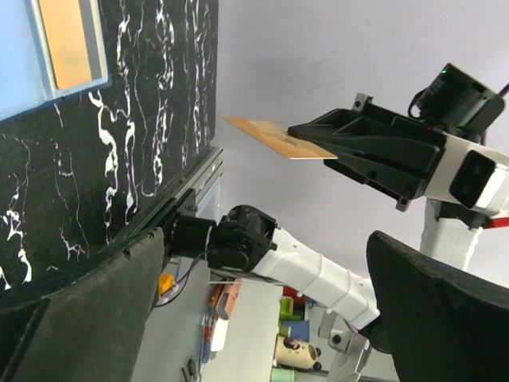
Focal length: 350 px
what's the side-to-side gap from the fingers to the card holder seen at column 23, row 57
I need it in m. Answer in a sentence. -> Taken left-right from the claw, the card holder seen at column 23, row 57 is located 0.14 m left.
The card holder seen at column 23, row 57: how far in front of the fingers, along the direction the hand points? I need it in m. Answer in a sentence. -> The approach-axis offset between the TCP and the card holder seen at column 23, row 57 is 0.10 m.
